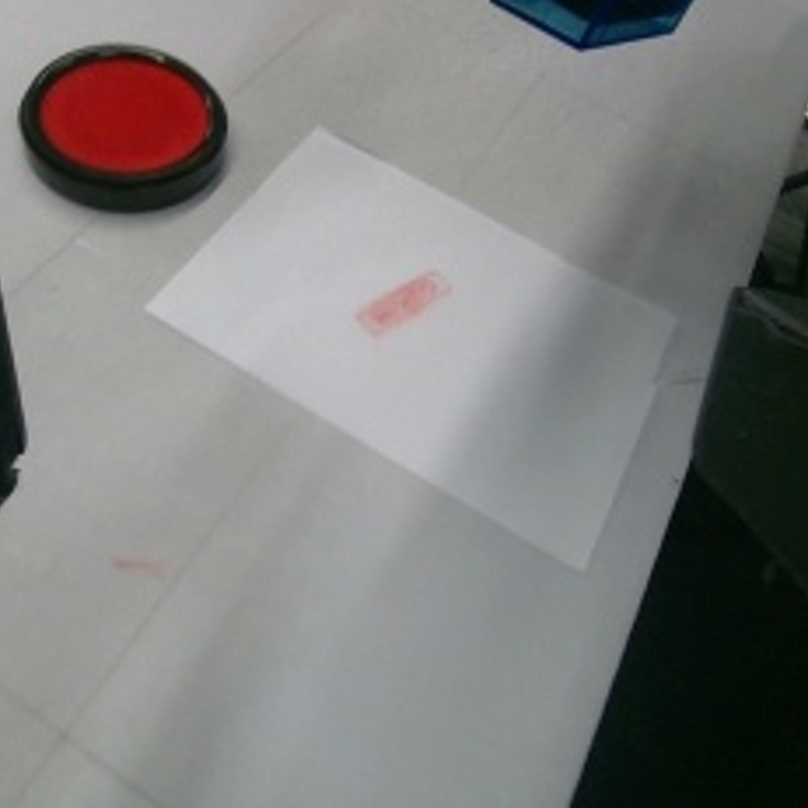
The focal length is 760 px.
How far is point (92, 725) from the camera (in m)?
0.171
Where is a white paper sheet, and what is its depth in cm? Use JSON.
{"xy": [438, 337], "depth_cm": 24.1}
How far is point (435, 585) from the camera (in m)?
0.200
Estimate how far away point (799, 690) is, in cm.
19.8
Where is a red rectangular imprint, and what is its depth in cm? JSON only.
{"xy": [424, 292], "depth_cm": 25.0}
